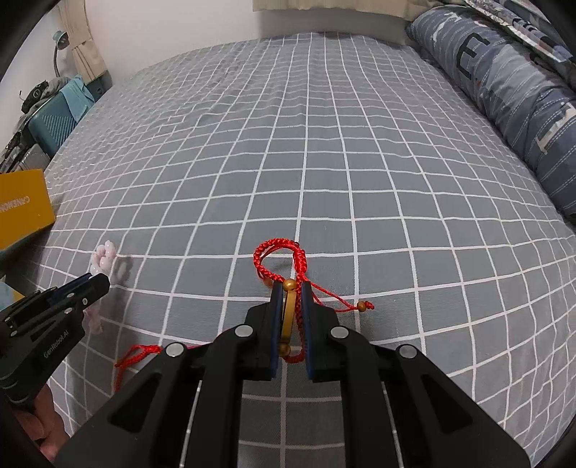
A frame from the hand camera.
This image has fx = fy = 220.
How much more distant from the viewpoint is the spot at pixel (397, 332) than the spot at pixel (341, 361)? 71 millimeters
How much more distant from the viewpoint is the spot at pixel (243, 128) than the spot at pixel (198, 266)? 135 millimeters
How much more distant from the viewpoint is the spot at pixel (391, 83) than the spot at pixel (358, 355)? 357 millimeters
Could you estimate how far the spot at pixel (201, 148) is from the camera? 289 millimeters
